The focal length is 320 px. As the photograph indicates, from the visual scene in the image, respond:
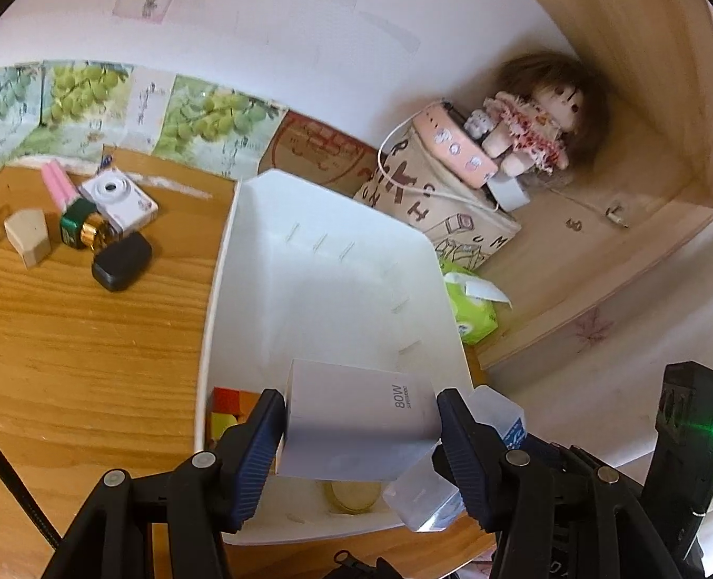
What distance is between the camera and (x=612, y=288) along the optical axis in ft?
1.063

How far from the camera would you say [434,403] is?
0.111 metres

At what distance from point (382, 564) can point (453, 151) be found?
0.415m

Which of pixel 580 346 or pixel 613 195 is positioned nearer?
pixel 613 195

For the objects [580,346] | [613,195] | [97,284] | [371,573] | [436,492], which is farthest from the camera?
[580,346]

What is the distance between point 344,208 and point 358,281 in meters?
0.104

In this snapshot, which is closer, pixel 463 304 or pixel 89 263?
pixel 89 263

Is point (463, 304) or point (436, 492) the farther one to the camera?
point (463, 304)

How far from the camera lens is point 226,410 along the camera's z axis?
186mm

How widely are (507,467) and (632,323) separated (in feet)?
1.352

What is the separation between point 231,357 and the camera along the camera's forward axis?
26.6cm

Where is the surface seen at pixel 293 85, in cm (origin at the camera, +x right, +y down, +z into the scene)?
(-7.9, -25.9, 34.6)

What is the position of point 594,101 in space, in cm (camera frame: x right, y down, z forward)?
(31.3, -25.9, 28.9)

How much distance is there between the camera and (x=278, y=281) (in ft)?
1.129

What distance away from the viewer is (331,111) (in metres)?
0.389

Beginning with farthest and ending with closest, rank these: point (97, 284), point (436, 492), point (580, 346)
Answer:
point (580, 346), point (97, 284), point (436, 492)

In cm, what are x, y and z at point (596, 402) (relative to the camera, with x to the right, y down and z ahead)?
(32.4, 14.5, 32.7)

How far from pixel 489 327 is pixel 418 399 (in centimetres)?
38.4

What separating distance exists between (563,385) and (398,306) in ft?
0.875

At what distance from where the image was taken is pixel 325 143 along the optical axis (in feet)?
1.416

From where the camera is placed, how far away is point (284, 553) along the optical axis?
19.1 centimetres

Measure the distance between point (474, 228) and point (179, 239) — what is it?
1.173ft

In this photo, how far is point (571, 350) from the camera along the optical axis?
1.267 ft
